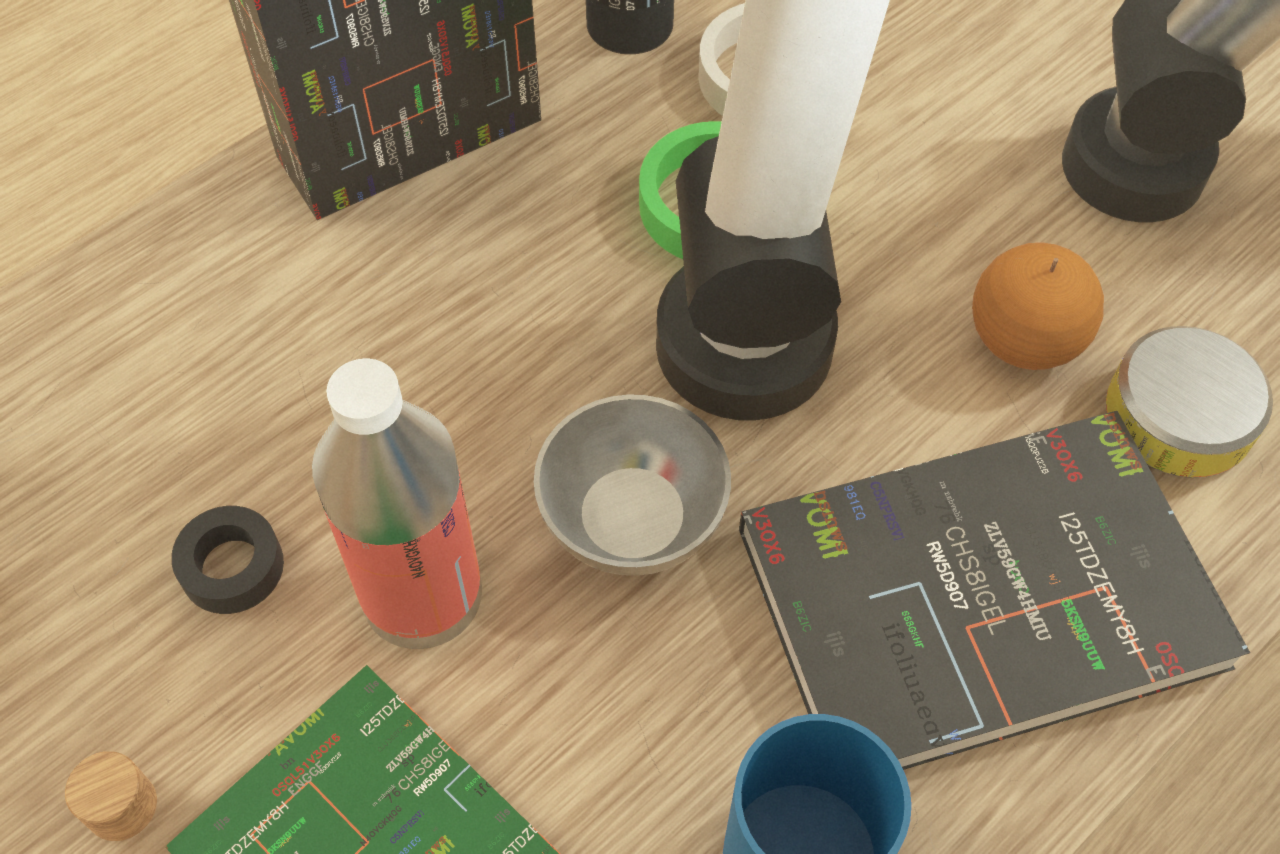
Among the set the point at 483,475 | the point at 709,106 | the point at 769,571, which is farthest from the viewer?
the point at 709,106

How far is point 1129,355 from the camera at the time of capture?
2.758 ft

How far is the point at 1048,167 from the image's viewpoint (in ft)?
3.14

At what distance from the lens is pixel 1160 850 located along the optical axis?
137.1cm

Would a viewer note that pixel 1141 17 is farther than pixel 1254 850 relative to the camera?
No

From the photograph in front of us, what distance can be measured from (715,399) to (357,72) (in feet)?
0.91

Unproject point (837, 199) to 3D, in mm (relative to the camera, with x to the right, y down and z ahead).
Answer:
(125, -144, 942)

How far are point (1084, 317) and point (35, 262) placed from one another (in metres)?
1.30

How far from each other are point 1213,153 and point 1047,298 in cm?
18.6

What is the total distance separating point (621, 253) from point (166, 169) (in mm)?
1054

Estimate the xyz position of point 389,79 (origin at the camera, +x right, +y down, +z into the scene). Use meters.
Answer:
(-0.147, -0.204, 0.871)

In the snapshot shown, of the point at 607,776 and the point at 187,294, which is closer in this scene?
the point at 607,776

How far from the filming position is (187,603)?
0.80 meters

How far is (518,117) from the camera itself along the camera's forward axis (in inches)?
37.77

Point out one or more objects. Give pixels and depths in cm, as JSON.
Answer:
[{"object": "cylinder", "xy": [111, 796], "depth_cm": 70.9}, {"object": "can", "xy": [1191, 400], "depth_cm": 82.3}]

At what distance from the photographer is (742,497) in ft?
2.73

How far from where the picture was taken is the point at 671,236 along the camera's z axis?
90.4 centimetres

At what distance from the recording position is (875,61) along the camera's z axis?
100.4 centimetres
